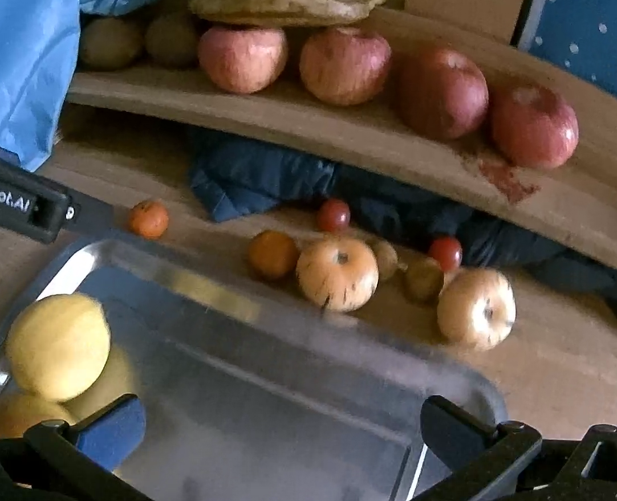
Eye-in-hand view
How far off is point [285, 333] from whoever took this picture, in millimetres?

About 251 mm from the camera.

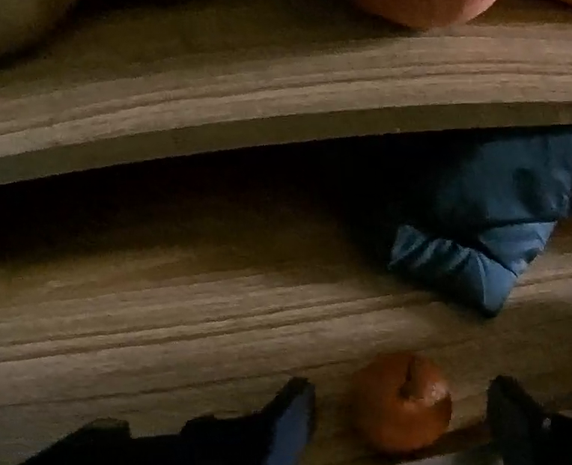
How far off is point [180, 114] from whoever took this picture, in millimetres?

About 145 mm from the camera.

